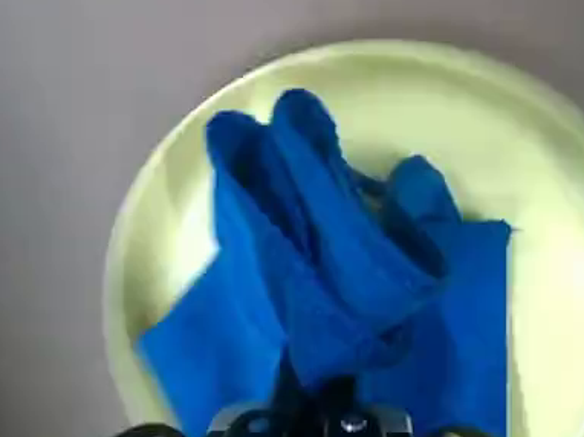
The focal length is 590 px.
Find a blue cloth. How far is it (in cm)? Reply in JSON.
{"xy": [358, 271], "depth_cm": 14.1}
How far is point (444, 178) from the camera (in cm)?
19.1
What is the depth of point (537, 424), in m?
0.199
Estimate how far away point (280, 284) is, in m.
0.144
